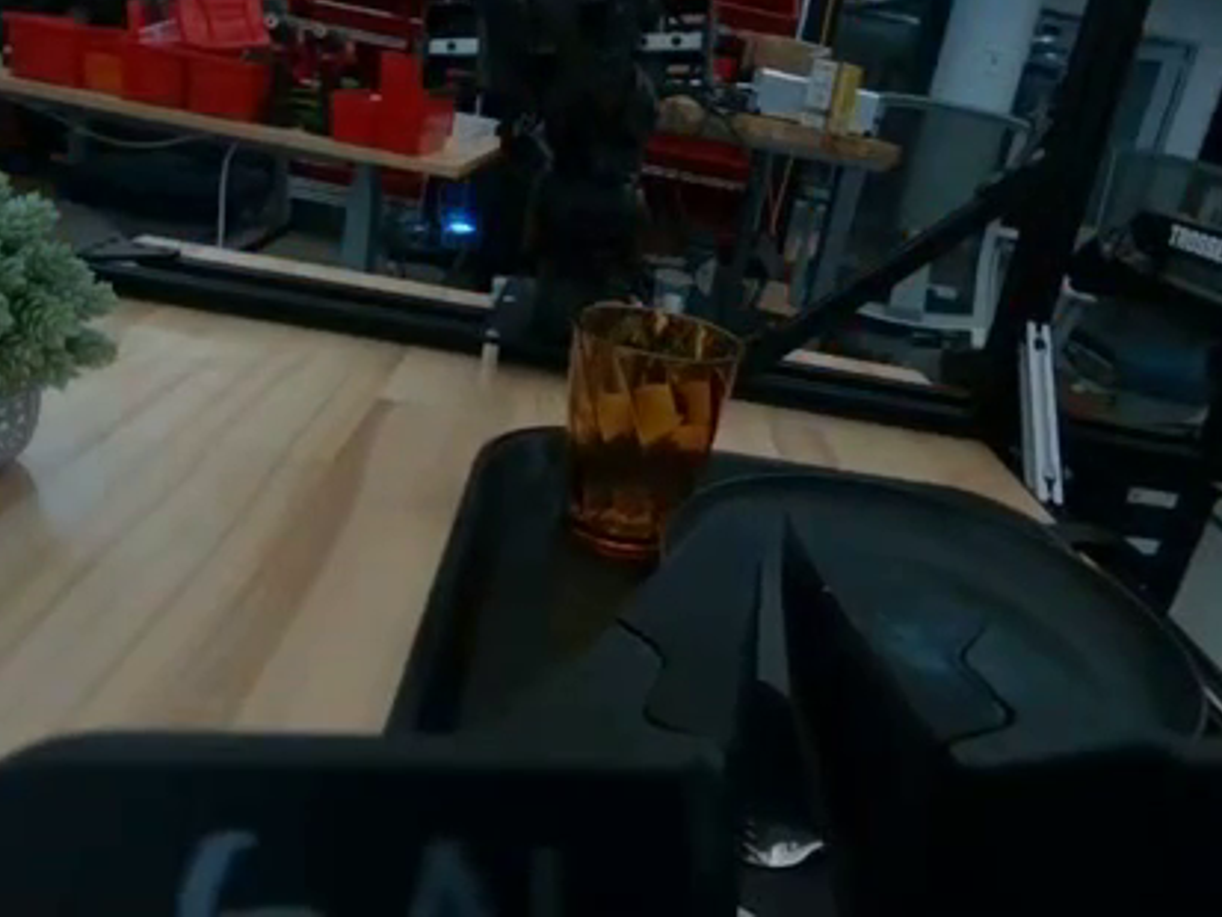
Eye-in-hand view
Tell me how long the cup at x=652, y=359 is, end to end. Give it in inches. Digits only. 5.1
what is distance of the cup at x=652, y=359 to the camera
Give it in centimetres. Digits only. 45.3
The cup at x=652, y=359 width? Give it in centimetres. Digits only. 7.3
